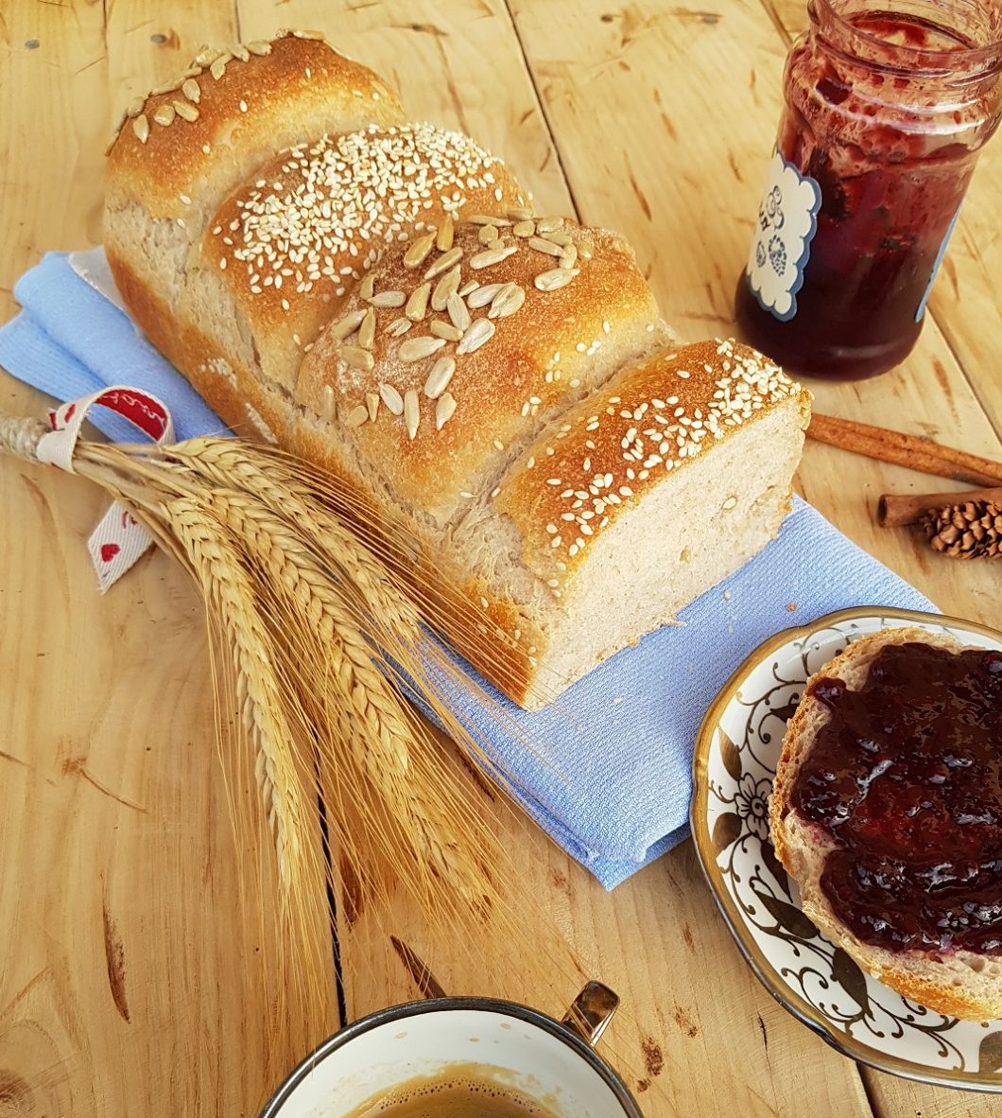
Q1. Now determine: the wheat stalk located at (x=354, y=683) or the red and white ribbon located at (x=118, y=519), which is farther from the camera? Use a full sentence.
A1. For the wheat stalk located at (x=354, y=683) versus the red and white ribbon located at (x=118, y=519), the deeper object is the red and white ribbon.

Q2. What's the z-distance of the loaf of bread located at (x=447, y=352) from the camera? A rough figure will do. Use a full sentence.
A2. The camera sees the loaf of bread located at (x=447, y=352) at a depth of 46 centimetres.

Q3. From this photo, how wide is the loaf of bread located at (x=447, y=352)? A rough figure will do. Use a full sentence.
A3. The width across the loaf of bread located at (x=447, y=352) works out to 9 centimetres.

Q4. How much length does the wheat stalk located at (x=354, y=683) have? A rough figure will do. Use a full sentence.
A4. The true length of the wheat stalk located at (x=354, y=683), not its pixel size, is 12 centimetres.

